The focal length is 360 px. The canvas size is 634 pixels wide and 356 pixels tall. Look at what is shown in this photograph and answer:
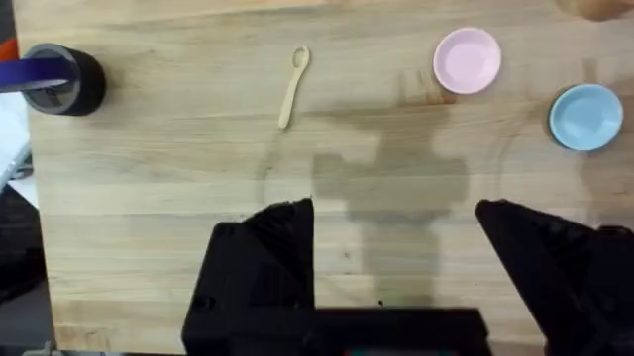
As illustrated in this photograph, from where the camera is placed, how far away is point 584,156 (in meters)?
0.45

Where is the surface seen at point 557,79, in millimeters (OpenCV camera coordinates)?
(297, -125, 441)

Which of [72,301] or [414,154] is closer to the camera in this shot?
[414,154]

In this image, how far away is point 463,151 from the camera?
1.524 feet

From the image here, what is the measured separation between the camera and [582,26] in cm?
43.0

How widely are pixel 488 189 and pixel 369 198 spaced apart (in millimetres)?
152

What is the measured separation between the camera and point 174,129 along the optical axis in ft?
1.68

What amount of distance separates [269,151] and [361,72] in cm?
16.1

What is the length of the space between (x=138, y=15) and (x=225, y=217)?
0.30 metres

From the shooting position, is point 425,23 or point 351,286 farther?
point 351,286

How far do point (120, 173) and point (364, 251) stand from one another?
0.37 meters

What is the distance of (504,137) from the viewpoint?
45.6 centimetres

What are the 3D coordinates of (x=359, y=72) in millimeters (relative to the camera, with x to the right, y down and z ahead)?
(59, -142, 470)

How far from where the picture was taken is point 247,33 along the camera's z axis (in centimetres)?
48.3

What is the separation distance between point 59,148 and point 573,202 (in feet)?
2.34

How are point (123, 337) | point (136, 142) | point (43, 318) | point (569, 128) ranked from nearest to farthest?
1. point (569, 128)
2. point (136, 142)
3. point (123, 337)
4. point (43, 318)

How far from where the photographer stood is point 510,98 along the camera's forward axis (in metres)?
0.45

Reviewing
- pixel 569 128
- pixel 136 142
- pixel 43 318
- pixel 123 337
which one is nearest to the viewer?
pixel 569 128

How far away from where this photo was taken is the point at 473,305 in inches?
19.21

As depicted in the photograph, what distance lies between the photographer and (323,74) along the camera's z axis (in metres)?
0.48

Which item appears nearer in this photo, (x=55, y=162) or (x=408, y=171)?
(x=408, y=171)

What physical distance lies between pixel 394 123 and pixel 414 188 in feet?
0.30

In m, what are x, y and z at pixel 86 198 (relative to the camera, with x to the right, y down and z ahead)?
(-0.341, 0.025, 0.541)
